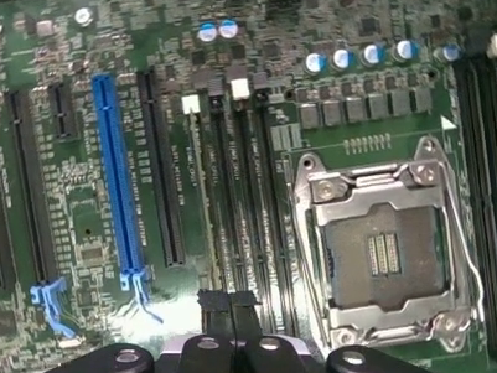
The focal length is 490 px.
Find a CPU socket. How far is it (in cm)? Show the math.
Location: (387, 264)
Edges: (375, 165), (401, 342)
Apparent span = √((401 - 375)² + (342 - 165)²) = 179 px
True span ≈ 8.3 cm
Depth = focal length · true span / apparent span = 490 · 8.3 / 179 = 22.7 cm
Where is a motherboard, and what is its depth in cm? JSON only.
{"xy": [296, 134], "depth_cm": 22.8}
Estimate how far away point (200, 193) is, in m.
0.229
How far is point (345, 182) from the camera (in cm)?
22.5
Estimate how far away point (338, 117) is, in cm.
22.1
